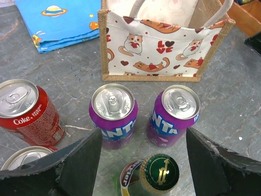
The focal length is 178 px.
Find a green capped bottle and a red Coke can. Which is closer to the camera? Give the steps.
Green capped bottle: pixel (159, 171), depth ≈ 12.1 cm
Red Coke can: pixel (28, 114), depth ≈ 20.7 cm
Depths: 12.1 < 20.7
Answer: green capped bottle
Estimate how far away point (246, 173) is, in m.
0.061
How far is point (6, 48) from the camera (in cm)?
37.7
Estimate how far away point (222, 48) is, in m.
0.481
